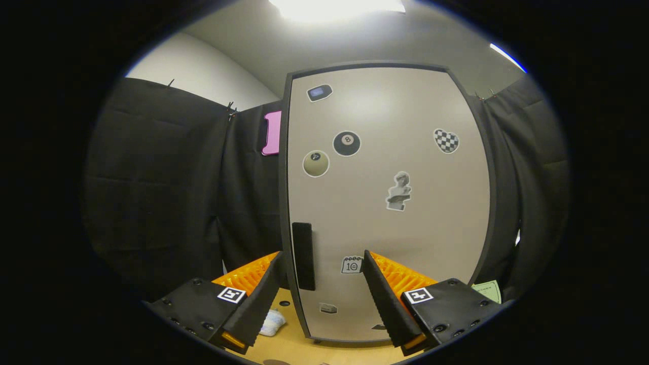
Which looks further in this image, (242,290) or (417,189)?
(417,189)

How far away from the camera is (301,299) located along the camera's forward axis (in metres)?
0.249

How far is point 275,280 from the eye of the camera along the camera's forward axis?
0.371ft

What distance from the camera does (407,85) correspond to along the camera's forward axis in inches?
8.49

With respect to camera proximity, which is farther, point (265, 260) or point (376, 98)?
point (376, 98)

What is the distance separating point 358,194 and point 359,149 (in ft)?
0.251

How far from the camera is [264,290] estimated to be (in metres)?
0.086

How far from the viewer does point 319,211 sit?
9.85 inches

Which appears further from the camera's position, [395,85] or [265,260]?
[395,85]

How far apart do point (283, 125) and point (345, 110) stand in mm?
116

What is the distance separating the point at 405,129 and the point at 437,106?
0.093m

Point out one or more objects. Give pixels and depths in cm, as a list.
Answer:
- black vertical handle (304,255): 24.0 cm
- tall beige cabinet (391,202): 22.1 cm

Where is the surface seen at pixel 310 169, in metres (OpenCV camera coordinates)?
(-0.025, -0.031, 0.258)

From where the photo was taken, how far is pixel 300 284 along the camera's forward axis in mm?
245

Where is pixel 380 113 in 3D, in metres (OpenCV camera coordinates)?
(0.090, -0.134, 0.230)

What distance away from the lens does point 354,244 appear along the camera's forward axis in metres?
0.232

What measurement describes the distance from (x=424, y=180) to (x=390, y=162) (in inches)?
2.34

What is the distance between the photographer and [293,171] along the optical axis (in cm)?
26.4
